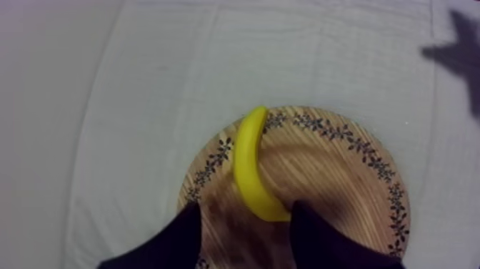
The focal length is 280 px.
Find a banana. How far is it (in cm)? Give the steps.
Location: (250, 168)
Opposite edges: (245, 117), (267, 221)
Apparent size = √((267 − 245)² + (221 − 117)²) = 106 px
True size ≈ 13.9 cm
Depth = focal length × true size ÷ apparent size = 280 × 13.9 ÷ 106 = 36.7 cm
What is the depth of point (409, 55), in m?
0.332
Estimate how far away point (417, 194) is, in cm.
31.0
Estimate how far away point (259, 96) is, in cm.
39.0
